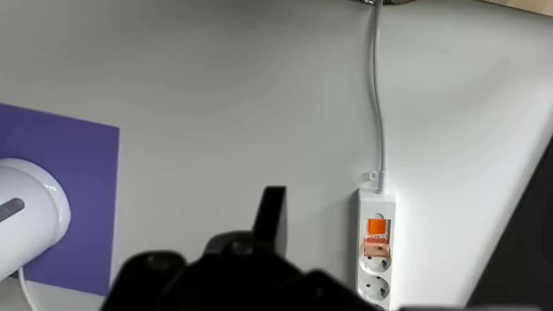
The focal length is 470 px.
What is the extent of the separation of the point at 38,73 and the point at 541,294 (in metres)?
0.722

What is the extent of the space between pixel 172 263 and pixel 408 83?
500mm

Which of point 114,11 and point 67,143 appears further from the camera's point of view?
point 67,143

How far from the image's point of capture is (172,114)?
619mm

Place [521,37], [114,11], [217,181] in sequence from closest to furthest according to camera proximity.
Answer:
[521,37], [114,11], [217,181]

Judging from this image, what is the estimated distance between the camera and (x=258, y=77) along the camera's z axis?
58.7 cm

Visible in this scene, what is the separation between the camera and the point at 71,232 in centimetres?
69.6

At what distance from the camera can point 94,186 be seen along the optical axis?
668mm

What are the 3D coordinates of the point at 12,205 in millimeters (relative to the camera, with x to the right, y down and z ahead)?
(-309, 59, 596)

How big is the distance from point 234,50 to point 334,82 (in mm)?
127

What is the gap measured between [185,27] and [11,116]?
264mm

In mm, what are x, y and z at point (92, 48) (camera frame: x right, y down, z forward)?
(-223, -131, 607)

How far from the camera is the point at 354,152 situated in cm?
59.8

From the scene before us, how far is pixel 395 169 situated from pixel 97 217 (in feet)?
1.352

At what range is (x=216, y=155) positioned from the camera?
628 millimetres

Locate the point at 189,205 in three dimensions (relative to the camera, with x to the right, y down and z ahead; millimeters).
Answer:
(-116, 68, 656)

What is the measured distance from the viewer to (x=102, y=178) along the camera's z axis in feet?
2.172

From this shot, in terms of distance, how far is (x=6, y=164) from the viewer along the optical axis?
2.147ft

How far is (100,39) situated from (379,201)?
1.292 ft

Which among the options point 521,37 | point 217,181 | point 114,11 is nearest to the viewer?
point 521,37

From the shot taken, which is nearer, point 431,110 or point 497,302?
point 431,110

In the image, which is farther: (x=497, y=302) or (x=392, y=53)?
(x=497, y=302)

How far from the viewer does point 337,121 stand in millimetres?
589
